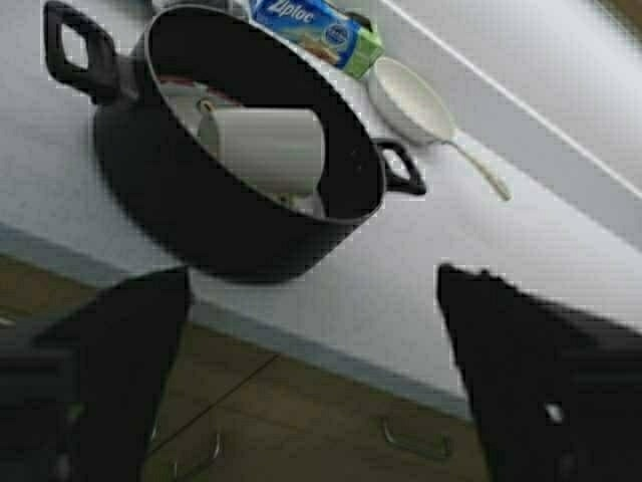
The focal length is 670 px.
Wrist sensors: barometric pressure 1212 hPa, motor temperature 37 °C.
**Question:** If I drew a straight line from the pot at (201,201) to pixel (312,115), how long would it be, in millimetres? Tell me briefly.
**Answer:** approx 130 millimetres

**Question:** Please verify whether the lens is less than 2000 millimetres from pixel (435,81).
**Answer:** Yes

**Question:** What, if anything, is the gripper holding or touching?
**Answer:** Nothing; it is empty.

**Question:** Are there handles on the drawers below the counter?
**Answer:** Yes, metal handles.

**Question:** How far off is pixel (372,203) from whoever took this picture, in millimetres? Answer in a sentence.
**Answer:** It's roughly 549 millimetres from the lens.

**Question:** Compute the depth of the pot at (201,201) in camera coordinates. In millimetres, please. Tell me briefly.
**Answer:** Roughly 446 millimetres from the viewpoint.

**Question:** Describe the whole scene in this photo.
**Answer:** A tilted view shows a pale countertop above wooden drawers with metal handles. A large black container with two handles sits on the counter with a white cylindrical item inside, and a Ziploc box and a white ladle-like utensil are nearby. Two dark gripper fingers reach in from the lower left and right.

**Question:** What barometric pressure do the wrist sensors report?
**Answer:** The barometric pressure reading is 1212 hPa.

